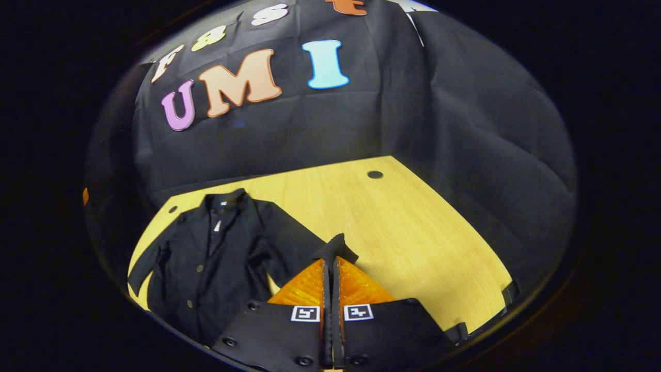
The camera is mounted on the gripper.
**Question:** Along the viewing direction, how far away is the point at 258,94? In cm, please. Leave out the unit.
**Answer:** 53.4

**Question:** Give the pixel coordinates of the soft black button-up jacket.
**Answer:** 217,253

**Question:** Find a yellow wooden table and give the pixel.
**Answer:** 413,232

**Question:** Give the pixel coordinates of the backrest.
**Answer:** backrest not visible

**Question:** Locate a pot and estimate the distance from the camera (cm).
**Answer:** no pot in view

